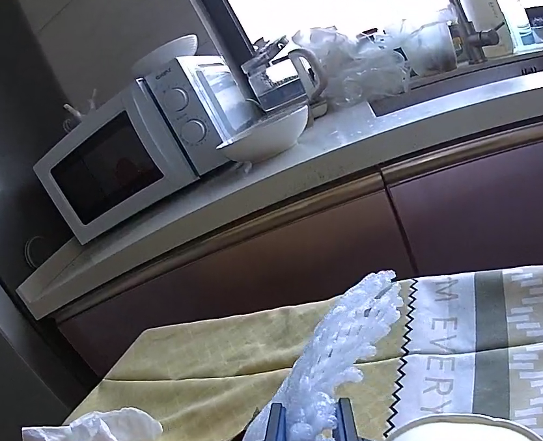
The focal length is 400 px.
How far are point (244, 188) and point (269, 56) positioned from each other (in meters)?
0.539

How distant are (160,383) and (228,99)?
66.7 centimetres

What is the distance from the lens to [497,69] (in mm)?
816

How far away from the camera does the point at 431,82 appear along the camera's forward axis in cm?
86.4

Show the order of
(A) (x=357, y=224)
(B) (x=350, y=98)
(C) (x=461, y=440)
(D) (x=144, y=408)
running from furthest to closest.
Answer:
(B) (x=350, y=98)
(A) (x=357, y=224)
(D) (x=144, y=408)
(C) (x=461, y=440)

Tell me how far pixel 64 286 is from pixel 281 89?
0.691 m

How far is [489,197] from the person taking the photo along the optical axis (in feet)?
1.646

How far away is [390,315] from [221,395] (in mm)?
210

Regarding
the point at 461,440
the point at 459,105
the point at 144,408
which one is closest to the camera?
the point at 461,440

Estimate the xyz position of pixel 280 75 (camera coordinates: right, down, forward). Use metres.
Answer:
(0.018, -0.385, 1.002)

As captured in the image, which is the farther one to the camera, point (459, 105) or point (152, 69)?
point (152, 69)

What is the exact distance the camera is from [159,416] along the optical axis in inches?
12.32

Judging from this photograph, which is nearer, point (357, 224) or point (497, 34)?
point (357, 224)

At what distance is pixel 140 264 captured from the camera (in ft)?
2.128

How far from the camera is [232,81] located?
97.1 centimetres

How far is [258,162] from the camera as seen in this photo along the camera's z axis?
709 millimetres

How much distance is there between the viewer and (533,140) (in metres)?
0.459

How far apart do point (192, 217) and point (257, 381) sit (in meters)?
0.351

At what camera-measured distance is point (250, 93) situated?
41.01 inches

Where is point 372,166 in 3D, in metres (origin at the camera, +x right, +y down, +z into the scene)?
(0.136, -0.077, 0.535)

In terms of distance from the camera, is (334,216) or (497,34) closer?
(334,216)

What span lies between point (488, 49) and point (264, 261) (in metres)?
0.769

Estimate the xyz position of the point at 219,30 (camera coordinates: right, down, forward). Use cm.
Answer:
(-16.1, -57.5, 109.0)
